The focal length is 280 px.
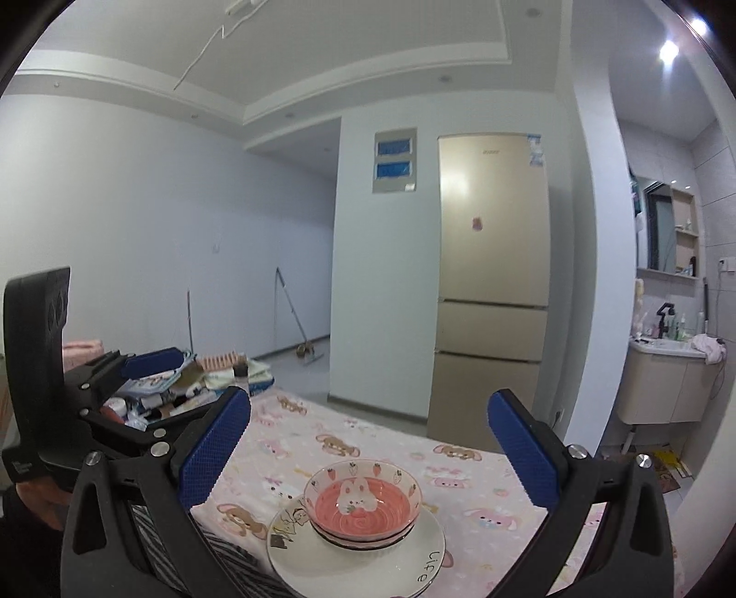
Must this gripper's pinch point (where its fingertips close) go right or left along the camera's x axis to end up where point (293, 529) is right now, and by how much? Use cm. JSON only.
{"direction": "left", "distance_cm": 9.2}

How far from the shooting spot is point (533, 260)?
1076mm

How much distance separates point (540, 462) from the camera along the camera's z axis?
2.58 inches

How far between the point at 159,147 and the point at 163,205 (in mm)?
557

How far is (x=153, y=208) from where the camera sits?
5.881 feet

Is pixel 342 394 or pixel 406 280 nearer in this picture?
pixel 406 280

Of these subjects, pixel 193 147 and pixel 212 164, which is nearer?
pixel 193 147

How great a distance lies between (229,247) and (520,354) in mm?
2703

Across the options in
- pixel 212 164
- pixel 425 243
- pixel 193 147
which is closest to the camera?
pixel 425 243

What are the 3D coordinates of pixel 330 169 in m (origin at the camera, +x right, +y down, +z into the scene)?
(-0.487, -1.861, 3.483)

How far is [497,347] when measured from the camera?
1.18 m

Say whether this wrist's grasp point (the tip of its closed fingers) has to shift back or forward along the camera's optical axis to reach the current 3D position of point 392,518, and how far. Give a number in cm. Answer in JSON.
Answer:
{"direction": "forward", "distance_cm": 12.8}

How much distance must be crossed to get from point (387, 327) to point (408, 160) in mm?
1206

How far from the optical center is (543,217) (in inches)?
40.64

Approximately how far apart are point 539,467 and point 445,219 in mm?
1301

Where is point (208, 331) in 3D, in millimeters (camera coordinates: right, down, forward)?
(-1570, 241, 2493)

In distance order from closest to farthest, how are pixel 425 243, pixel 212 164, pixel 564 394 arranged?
1. pixel 564 394
2. pixel 425 243
3. pixel 212 164

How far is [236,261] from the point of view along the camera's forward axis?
2713 millimetres

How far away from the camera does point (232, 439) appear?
0.286ft

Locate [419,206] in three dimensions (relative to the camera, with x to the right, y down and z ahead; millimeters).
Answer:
(357, -683, 1809)

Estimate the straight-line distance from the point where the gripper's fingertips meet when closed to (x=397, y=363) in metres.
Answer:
1.92

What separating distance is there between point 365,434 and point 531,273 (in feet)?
3.25

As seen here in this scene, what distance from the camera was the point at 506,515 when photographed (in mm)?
305

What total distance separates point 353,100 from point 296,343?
2973mm

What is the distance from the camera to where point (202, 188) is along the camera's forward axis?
2.20 metres

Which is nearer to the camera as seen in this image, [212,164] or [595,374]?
[595,374]

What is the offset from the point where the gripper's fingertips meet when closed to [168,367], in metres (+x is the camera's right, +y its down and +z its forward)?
(-0.169, 0.014, 0.063)
